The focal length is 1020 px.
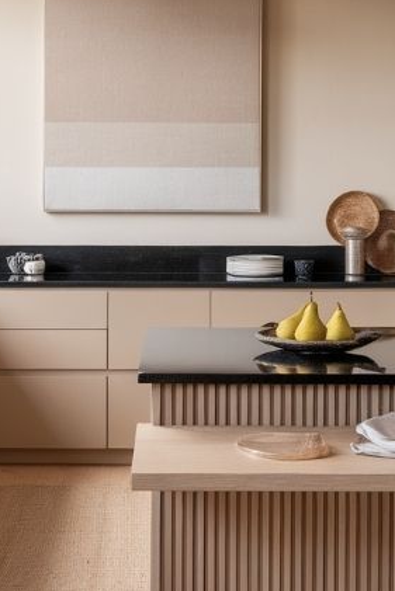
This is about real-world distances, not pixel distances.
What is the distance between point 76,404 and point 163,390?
7.21 ft

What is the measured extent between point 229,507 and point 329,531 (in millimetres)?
234

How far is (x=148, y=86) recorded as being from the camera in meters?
4.83

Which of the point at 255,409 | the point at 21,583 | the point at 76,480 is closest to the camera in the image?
the point at 255,409

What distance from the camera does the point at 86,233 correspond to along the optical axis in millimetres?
4946

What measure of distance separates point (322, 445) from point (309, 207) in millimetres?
2914

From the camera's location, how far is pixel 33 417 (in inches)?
179

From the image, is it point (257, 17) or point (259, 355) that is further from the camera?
point (257, 17)

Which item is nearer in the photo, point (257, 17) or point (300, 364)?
point (300, 364)

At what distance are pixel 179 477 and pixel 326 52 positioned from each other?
334 centimetres

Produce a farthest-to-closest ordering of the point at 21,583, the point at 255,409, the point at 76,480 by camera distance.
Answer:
the point at 76,480
the point at 21,583
the point at 255,409

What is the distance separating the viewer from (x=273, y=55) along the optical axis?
16.1 ft

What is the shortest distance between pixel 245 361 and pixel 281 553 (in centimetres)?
46

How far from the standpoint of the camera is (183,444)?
225 cm

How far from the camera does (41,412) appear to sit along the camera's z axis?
455cm

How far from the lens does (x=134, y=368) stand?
4.55 metres

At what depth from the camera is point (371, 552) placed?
241cm

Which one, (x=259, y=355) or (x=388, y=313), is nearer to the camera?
(x=259, y=355)

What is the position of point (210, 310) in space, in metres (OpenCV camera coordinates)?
(0.05, 0.07, 4.53)

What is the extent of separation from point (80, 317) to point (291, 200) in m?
1.22

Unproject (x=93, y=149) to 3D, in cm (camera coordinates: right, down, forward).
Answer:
(-50, -70, 485)

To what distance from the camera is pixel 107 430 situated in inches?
181

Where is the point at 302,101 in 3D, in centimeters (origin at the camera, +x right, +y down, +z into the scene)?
(51, -94, 493)
